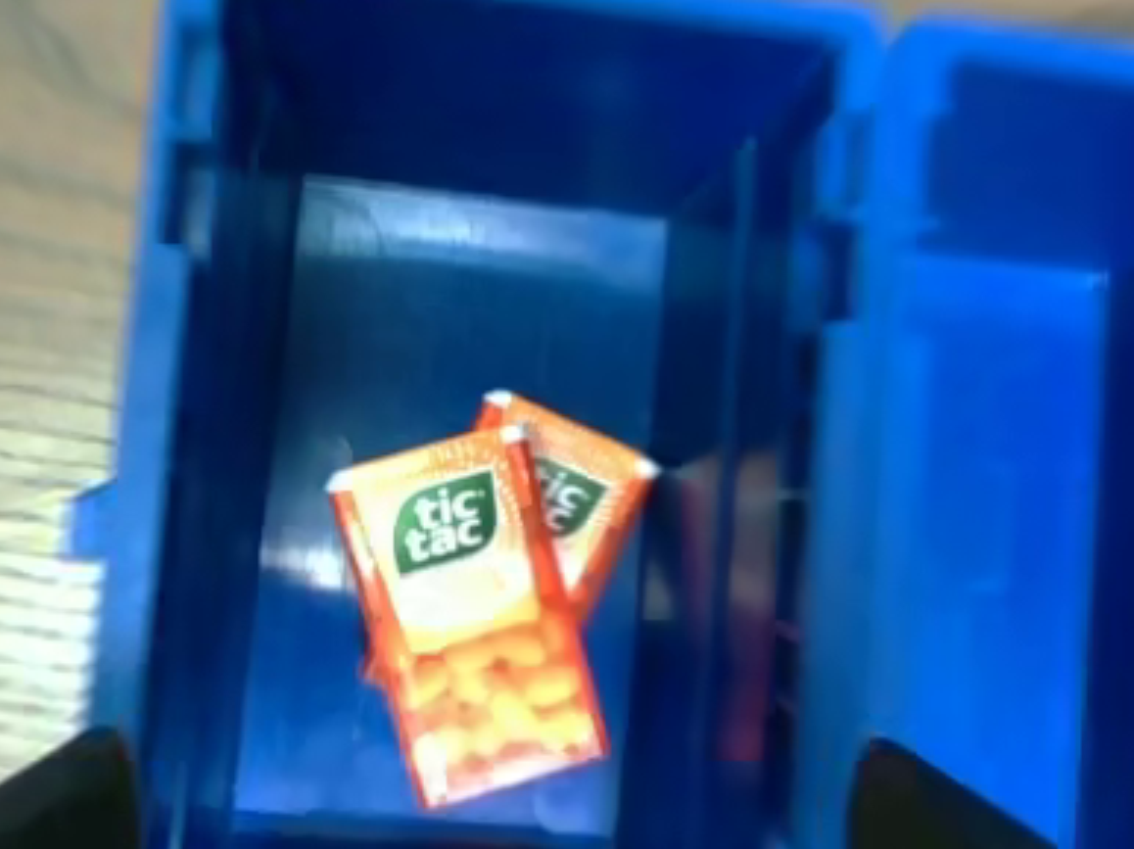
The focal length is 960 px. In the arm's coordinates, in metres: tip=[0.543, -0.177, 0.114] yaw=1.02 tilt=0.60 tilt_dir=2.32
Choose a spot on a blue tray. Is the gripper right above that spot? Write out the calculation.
Blue tray: pixel (979, 283)
Where the gripper would land: (430, 701)
Error right in the picture ≈ 0.130 m
Error up in the picture ≈ 0.089 m
Picture right, in the arm's axes = (cos(yaw), sin(yaw)) = (cos(1.02), sin(1.02)) = (0.523, 0.852)
Picture up, in the arm's axes = (-sin(yaw), cos(yaw)) = (-0.852, 0.523)
Move = error right · picture right + error up · picture up = 0.130 · (0.523, 0.852) + 0.089 · (-0.852, 0.523) = (-0.008, 0.157) m
Target = tip + move = (0.543, -0.177) + (-0.008, 0.157) = (0.535, -0.020) m
Length of the move = √((-0.008)² + 0.157²) = 0.157 m
Lined up (within 0.02 m)? 0.157 ≥ 0.02, so no
